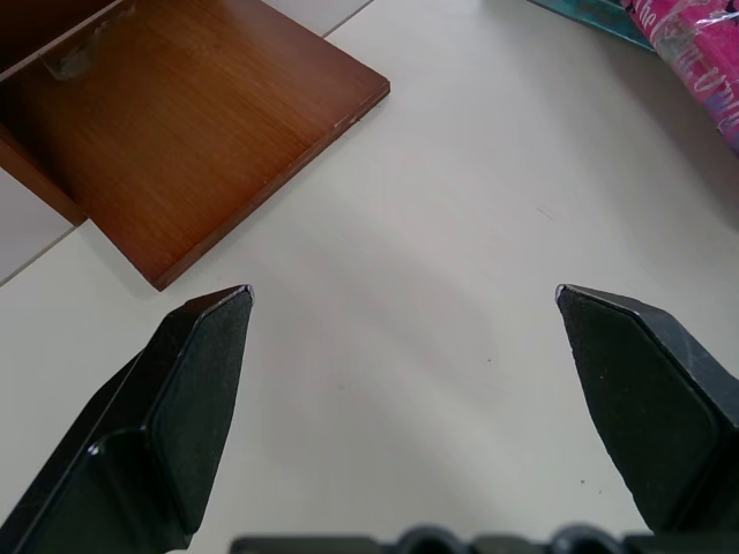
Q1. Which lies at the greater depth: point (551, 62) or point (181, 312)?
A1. point (551, 62)

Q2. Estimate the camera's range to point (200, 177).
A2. 0.230 metres

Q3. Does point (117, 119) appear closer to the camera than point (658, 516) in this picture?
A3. no

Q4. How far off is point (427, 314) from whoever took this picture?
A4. 0.199 metres

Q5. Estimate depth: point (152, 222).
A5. 0.221 metres

